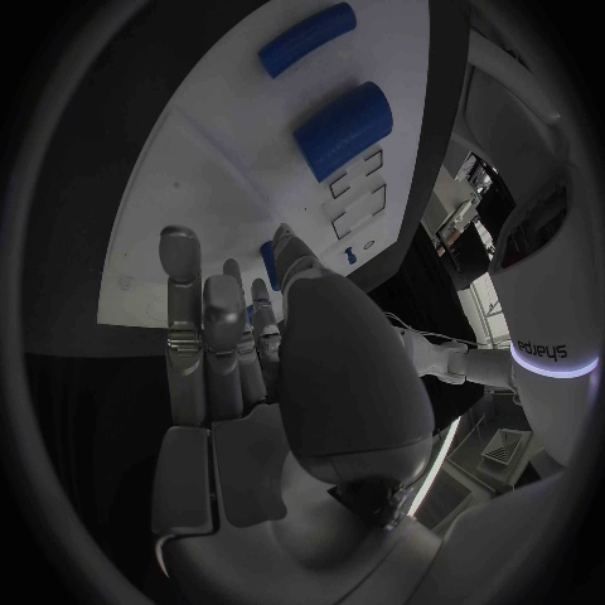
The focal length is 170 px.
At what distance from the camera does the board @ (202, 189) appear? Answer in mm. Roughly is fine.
85 mm.

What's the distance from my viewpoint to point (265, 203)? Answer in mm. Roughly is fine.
124 mm.

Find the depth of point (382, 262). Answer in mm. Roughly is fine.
445 mm.

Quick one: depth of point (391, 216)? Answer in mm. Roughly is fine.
240 mm.

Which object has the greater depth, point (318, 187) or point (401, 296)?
Point (401, 296).

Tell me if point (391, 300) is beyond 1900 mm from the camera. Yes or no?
No.

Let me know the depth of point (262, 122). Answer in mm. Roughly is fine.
79 mm.

